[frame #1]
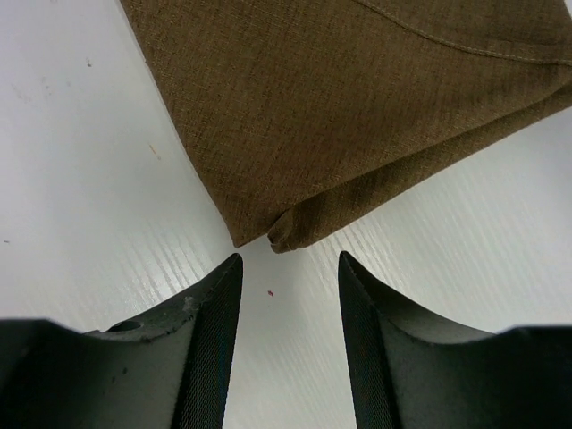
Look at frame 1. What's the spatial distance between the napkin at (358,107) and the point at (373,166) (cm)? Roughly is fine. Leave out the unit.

4

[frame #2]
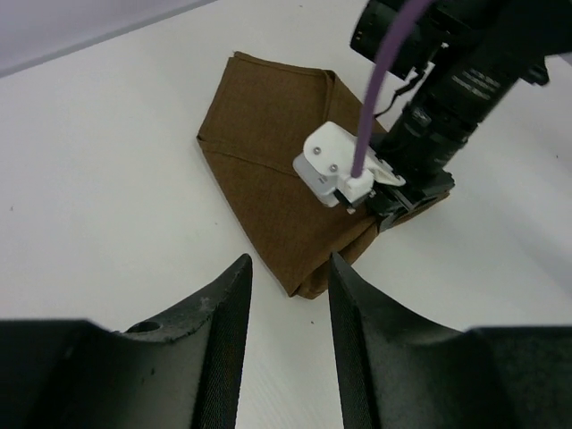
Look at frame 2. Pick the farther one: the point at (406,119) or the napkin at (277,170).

napkin at (277,170)

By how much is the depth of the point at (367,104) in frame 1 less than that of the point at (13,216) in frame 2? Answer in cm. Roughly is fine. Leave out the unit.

20

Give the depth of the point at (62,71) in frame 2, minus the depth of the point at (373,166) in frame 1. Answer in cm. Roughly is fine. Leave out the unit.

31

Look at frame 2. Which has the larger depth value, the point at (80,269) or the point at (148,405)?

point at (80,269)

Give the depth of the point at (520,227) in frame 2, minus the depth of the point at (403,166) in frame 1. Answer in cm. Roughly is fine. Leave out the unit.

24

